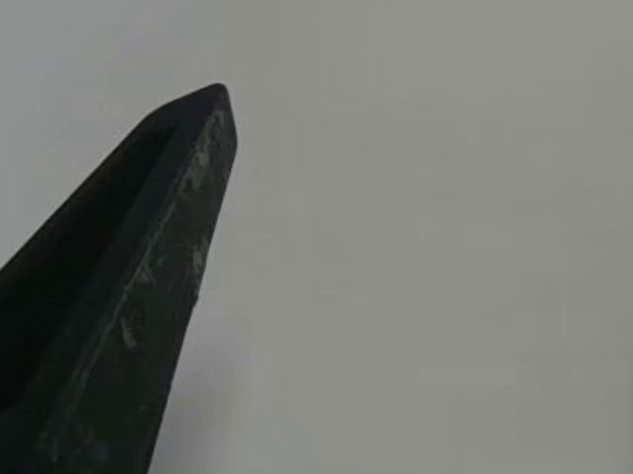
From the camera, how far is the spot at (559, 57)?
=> About 0.253 meters from the camera.
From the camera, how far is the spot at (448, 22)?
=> About 0.278 meters from the camera.
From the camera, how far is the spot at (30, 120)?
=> About 0.317 meters from the camera.
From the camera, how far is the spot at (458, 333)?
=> About 0.213 meters from the camera.
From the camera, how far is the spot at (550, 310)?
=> About 0.207 meters from the camera.
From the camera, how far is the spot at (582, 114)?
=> About 0.237 meters from the camera.
